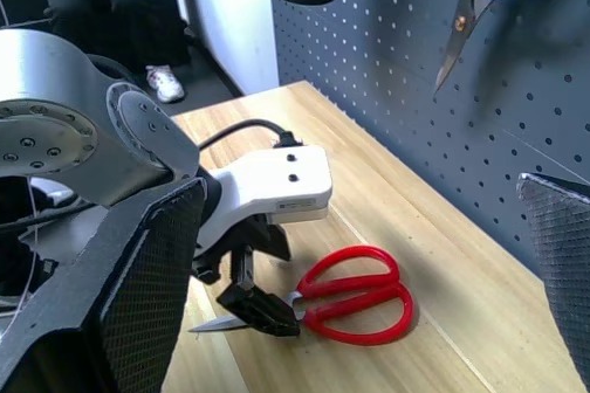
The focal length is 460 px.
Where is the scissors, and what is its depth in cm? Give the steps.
Position in the image: (379, 288)
Endpoints: (305, 325), (399, 278)
Apparent size = sqrt((399 - 305)^2 + (325 - 278)^2) = 105 px
Physical size: about 8.3 cm
Depth = focal length * physical size / apparent size = 460 * 8.3 / 105 = 36.4 cm
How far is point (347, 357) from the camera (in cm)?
31.6
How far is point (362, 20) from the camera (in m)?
0.51
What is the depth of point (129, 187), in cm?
25.1
